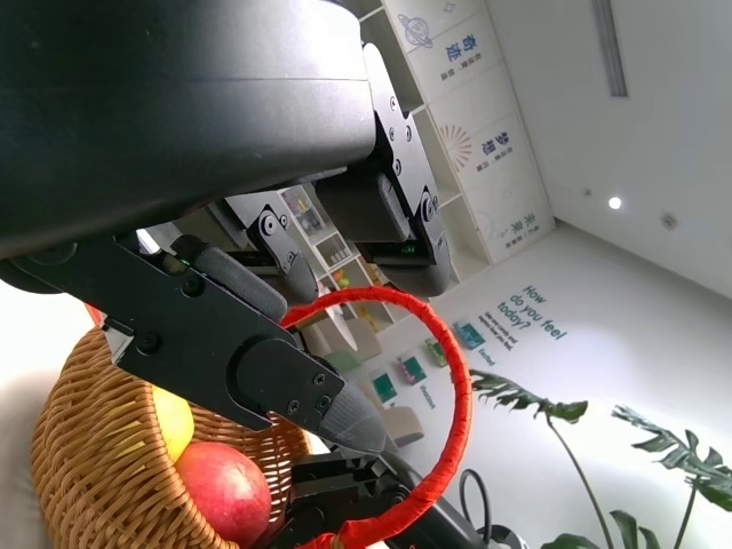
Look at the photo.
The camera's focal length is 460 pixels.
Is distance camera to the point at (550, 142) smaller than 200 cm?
no
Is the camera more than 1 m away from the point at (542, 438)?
yes
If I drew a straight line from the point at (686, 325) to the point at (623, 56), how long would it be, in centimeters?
Approximately 170.5 cm.
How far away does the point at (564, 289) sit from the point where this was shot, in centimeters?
Maybe 357.2 cm.
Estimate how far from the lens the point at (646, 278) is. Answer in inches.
Depth: 129.0 in.
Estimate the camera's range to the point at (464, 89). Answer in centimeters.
The depth is 356.1 cm.
